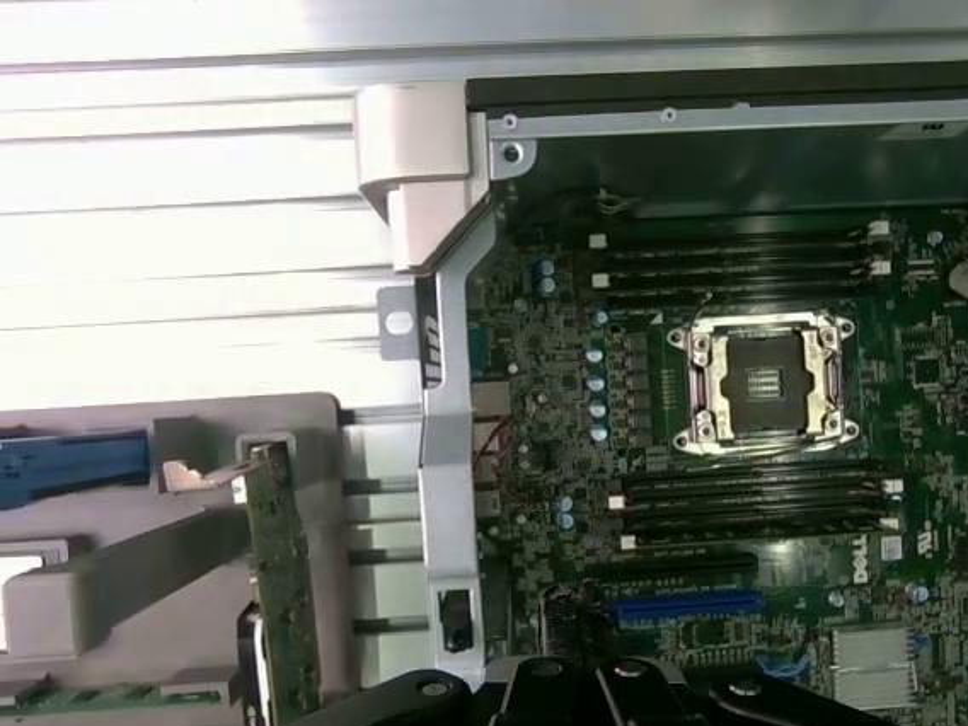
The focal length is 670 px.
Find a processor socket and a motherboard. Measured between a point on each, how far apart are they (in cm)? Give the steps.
Processor socket: pixel (767, 396), depth ≈ 35.9 cm
Motherboard: pixel (743, 421), depth ≈ 35.9 cm
Gap in the image plane ≈ 1.9 cm
Depth gap = 35.9 - 35.9 = 0.0 cm
Total distance = √(gap in the image plane² + depth gap²) = √(1.9² + 0.0²) = 1.9 cm
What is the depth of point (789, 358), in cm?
35.9
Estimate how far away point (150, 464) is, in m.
0.329
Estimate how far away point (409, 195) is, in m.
0.208
